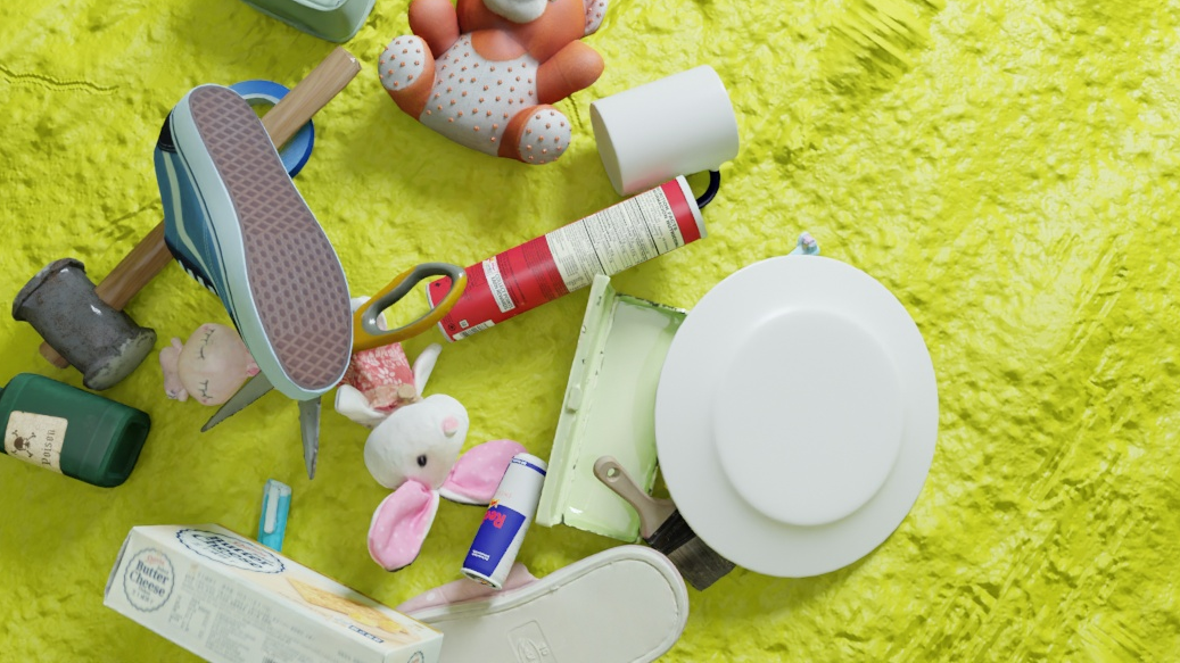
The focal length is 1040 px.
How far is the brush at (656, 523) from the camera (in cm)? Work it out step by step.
Opposite edges: (597, 460), (716, 581)
Real span across the line of sight: about 12.6 cm
Span in pixels = sqrt((716 - 597)^2 + (581 - 460)^2) = 170 px
Depth = focal length * real span / span in pixels = 1040 * 12.6 / 170 = 77.1 cm
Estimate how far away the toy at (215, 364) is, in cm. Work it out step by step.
Opposite edges: (160, 366), (257, 366)
Real span across the line of sight: about 7.5 cm
Span in pixels = 257 - 160 = 97 px
Depth = focal length * real span / span in pixels = 1040 * 7.5 / 97 = 80.4 cm
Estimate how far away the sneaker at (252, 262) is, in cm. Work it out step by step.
Opposite edges: (172, 108), (332, 387)
Real span across the line of sight: about 23.1 cm
Span in pixels = sqrt((332 - 172)^2 + (387 - 108)^2) = 322 px
Depth = focal length * real span / span in pixels = 1040 * 23.1 / 322 = 74.6 cm
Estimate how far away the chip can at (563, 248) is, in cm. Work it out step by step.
Opposite edges: (454, 306), (712, 198)
Real span across the line of sight: about 21.6 cm
Span in pixels = sqrt((712 - 454)^2 + (306 - 198)^2) = 280 px
Depth = focal length * real span / span in pixels = 1040 * 21.6 / 280 = 80.2 cm
